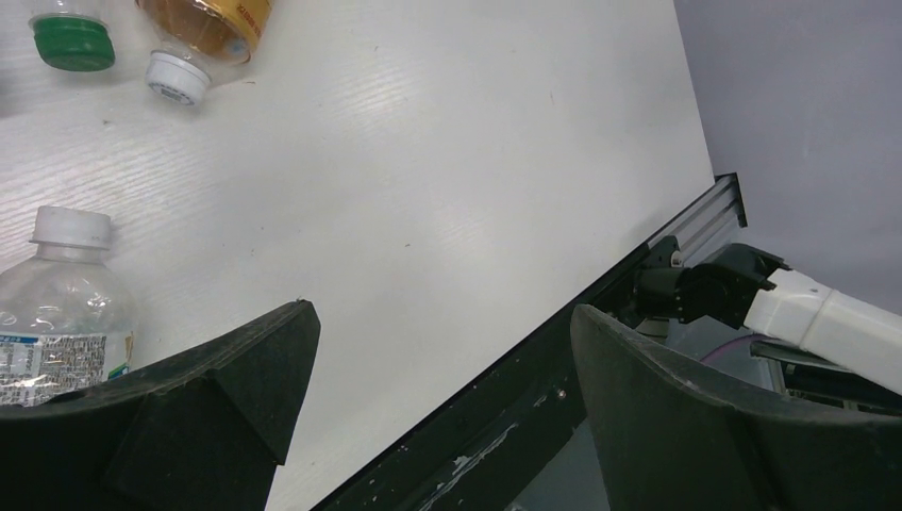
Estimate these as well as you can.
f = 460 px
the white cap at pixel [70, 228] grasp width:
0.018 m
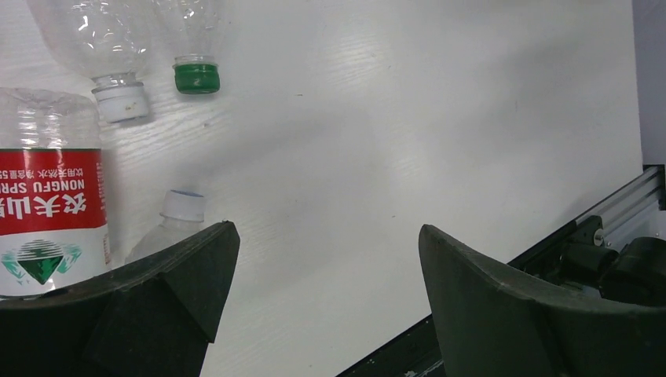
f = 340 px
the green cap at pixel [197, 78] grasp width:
0.021 m
